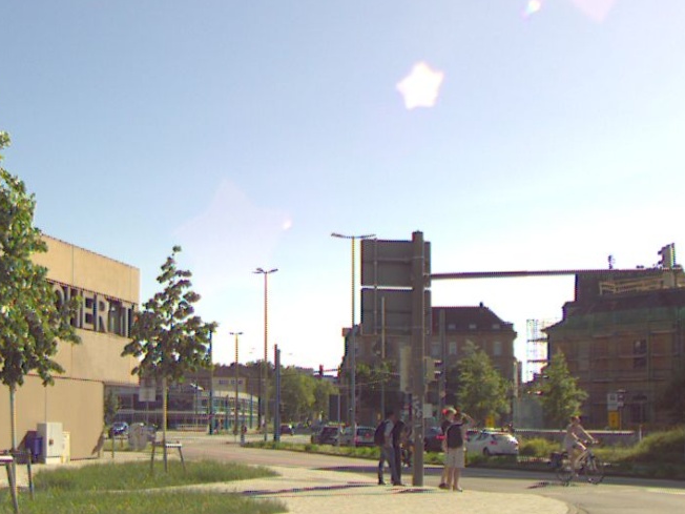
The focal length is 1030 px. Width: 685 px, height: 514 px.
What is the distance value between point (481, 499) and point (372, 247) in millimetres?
10080

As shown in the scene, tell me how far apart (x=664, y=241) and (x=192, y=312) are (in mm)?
13787

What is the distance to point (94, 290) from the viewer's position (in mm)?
38560

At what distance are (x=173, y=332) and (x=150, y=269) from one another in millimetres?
1814

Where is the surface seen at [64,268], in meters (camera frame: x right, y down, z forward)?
(-9.79, 0.28, 36.03)

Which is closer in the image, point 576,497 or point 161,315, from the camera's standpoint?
point 576,497

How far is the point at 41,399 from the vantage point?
33.8 meters

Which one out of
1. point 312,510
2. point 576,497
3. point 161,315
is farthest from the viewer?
point 161,315

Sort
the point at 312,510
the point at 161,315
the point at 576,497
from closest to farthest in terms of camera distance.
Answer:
the point at 312,510
the point at 576,497
the point at 161,315

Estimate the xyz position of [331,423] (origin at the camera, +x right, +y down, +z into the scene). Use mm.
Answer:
(-663, 9557, 63025)

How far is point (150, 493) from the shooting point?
16.5 m

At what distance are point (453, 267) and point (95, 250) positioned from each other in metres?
16.1

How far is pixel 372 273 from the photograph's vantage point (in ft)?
90.5

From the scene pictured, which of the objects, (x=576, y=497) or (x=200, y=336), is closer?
(x=576, y=497)

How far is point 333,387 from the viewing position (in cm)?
6333

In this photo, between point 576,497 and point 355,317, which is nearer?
point 576,497

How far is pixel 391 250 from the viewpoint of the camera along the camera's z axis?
1092 inches

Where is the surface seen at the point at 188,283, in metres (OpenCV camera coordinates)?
(-3.93, 0.62, 26.73)

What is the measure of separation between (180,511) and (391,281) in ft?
45.6

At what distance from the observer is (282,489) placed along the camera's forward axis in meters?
20.9

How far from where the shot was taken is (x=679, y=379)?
56401 mm

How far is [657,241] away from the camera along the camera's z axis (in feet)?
104

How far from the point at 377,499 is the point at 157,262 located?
10197 millimetres
